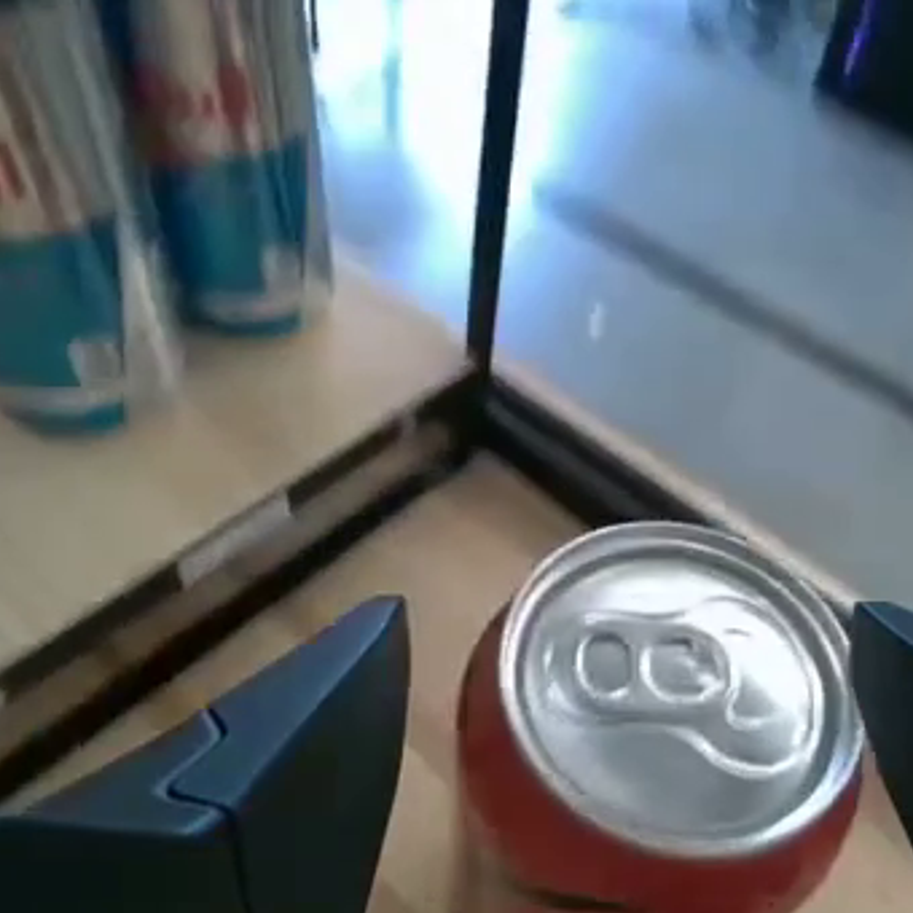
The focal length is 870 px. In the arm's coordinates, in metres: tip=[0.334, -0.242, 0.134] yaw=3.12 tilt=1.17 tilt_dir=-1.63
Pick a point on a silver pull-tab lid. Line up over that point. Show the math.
Silver pull-tab lid: pixel (667, 726)
Going straight down, the gripper lands at: (630, 724)
Error right in the picture ≈ 0.006 m
Error up in the picture ≈ 0.001 m
Picture right, in the arm's axes = (cos(yaw), sin(yaw)) = (cos(3.12), sin(3.12)) = (-1.000, 0.022)
Picture up, in the arm's axes = (-sin(yaw), cos(yaw)) = (-0.022, -1.000)
Move = error right · picture right + error up · picture up = 0.006 · (-1.000, 0.022) + 0.001 · (-0.022, -1.000) = (-0.006, -0.001) m
Goal = tip + move = (0.334, -0.242) + (-0.006, -0.001) = (0.328, -0.243) m
Length of the move = √((-0.006)² + (-0.001)²) = 0.006 m
Lined up already (within 0.02 m)? 0.006 < 0.02, so yes
